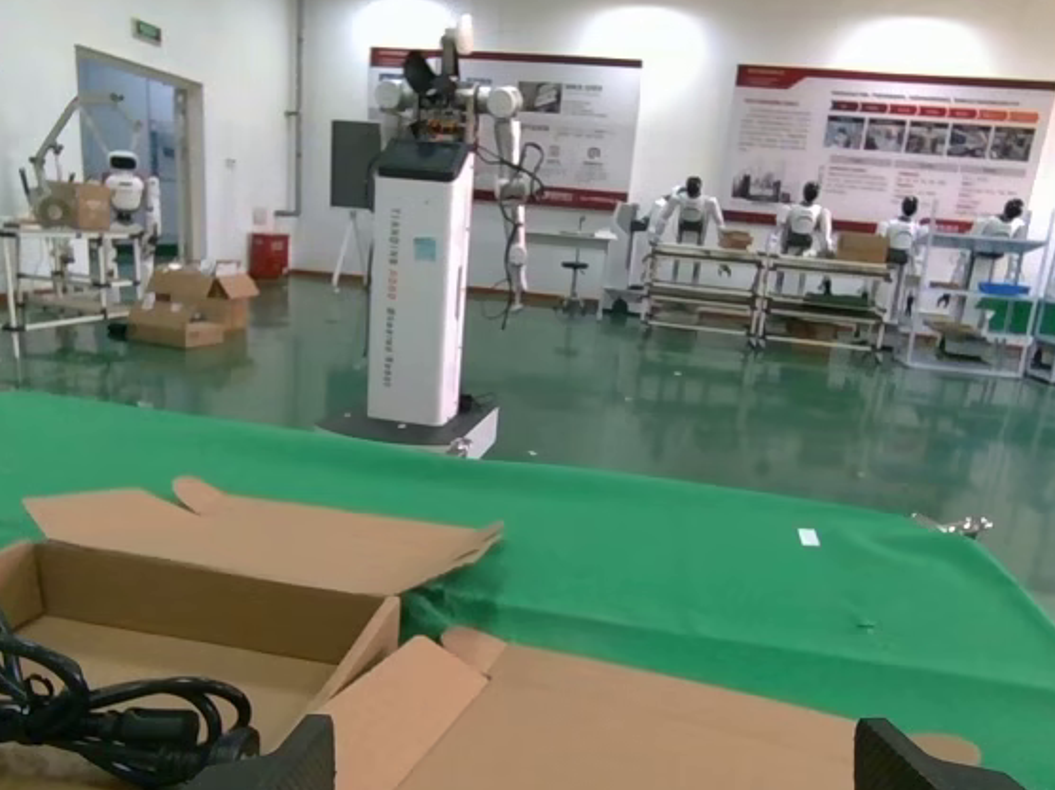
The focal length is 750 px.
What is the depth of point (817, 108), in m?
5.980
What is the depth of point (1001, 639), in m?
0.542
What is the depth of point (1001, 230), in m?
5.757
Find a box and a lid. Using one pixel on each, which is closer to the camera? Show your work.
Box: pixel (857, 247), depth ≈ 585.7 cm
Lid: pixel (271, 540), depth ≈ 59.4 cm
Depths: 59.4 < 585.7
Closer to the camera: lid
